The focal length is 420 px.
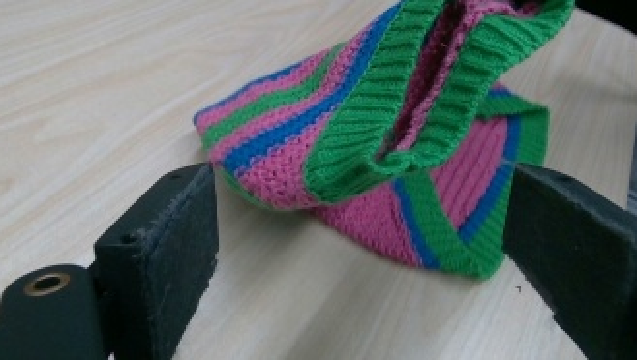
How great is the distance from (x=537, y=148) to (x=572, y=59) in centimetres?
15.0

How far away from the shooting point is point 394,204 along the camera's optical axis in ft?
0.630

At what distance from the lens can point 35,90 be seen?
0.206 metres

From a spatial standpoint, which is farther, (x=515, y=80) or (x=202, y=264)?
(x=515, y=80)

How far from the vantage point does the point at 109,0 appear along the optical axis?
265 mm

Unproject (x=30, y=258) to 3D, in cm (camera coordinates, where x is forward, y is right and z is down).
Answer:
(15.5, -10.5, 2.8)

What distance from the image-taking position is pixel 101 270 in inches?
2.65

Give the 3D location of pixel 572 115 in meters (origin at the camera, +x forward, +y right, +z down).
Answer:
(0.282, 0.174, -0.045)

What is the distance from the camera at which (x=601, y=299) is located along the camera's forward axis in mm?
73

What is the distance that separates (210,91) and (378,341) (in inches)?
6.01

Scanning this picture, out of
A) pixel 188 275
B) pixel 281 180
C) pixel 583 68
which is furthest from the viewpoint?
pixel 583 68

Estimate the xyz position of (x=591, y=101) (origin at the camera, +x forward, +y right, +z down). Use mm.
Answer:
(298, 198, -57)

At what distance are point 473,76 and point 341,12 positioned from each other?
0.217 meters

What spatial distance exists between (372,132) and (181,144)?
0.376 feet

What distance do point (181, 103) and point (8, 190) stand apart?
84 millimetres

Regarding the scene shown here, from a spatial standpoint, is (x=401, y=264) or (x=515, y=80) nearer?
(x=401, y=264)

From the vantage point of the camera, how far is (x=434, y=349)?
162mm

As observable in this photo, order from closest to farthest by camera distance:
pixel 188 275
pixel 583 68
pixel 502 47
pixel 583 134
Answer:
pixel 188 275
pixel 502 47
pixel 583 134
pixel 583 68

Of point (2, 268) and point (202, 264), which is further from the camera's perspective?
point (2, 268)

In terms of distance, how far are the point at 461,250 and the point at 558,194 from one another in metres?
0.105

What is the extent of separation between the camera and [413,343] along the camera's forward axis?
16.1 cm

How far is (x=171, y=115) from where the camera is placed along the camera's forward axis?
0.212 metres

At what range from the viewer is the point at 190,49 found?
249 millimetres
